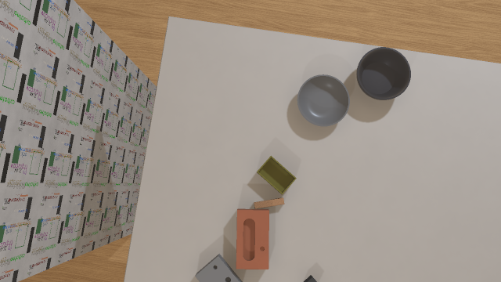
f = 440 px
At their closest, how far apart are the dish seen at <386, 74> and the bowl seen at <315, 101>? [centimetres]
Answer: 2.6
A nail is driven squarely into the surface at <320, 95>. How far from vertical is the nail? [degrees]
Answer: 0
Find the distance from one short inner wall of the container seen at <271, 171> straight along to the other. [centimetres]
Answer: 6.7
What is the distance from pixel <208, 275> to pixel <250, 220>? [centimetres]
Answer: 14.0
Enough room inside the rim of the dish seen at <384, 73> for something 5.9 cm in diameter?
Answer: Yes.
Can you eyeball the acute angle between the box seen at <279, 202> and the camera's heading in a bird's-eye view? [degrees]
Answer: 79
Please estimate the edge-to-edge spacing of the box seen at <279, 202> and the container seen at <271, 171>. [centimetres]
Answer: 0.7
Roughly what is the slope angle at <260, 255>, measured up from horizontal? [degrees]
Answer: 0
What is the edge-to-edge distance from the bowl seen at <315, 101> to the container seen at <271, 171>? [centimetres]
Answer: 10.6
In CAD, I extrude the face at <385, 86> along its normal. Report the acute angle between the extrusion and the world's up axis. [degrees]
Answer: 1
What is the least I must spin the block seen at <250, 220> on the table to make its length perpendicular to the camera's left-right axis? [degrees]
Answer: 1
